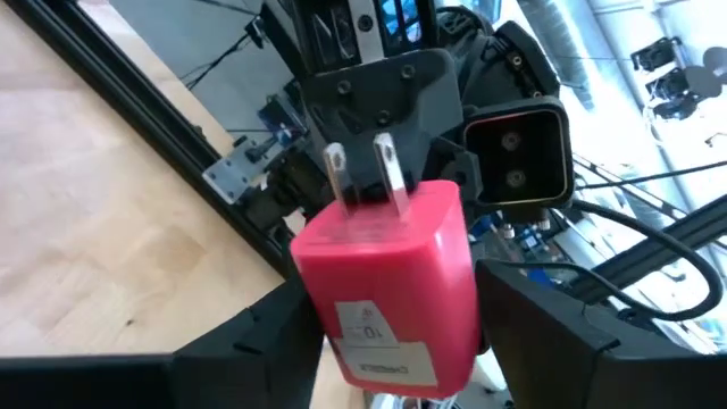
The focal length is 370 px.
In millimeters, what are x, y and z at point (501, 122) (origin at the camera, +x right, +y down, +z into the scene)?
(63, -41, 172)

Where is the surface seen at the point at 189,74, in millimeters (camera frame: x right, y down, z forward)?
(-1234, -933, 2542)

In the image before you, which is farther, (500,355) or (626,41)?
(626,41)

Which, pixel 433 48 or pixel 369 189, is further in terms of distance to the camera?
pixel 433 48

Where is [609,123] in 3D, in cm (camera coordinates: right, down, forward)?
(253.6, -89.1, 380.7)

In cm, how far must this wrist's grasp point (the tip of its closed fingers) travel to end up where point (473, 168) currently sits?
8.4

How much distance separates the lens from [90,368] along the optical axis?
35 mm

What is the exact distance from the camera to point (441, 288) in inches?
2.83

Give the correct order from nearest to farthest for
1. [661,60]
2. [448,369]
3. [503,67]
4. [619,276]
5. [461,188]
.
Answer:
[448,369] < [461,188] < [503,67] < [619,276] < [661,60]

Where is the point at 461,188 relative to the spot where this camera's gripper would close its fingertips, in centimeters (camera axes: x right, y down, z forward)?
(3.5, -2.9, 6.6)

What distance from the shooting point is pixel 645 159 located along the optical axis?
3770 mm

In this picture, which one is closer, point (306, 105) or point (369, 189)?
point (369, 189)

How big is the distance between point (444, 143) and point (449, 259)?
0.11 metres

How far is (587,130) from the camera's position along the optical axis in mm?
3906

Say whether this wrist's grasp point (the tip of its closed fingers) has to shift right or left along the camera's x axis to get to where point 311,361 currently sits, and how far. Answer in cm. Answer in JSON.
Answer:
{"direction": "left", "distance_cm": 2.3}

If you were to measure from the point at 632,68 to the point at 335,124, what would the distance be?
14.581ft

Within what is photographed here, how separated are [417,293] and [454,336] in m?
0.01

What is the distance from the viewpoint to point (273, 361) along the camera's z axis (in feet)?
0.20

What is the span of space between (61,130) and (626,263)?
2.137 feet

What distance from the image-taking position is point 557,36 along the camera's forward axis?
12.304 ft

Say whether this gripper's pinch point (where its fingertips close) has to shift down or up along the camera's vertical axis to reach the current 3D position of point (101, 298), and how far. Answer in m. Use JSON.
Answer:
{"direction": "down", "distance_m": 0.049}

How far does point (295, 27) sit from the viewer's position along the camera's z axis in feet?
0.50

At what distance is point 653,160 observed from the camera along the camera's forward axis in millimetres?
3742

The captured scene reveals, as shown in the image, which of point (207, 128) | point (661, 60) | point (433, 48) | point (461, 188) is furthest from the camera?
point (661, 60)

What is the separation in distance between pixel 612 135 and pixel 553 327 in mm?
4619

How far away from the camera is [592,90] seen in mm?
3779

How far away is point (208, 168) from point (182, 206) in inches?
2.78
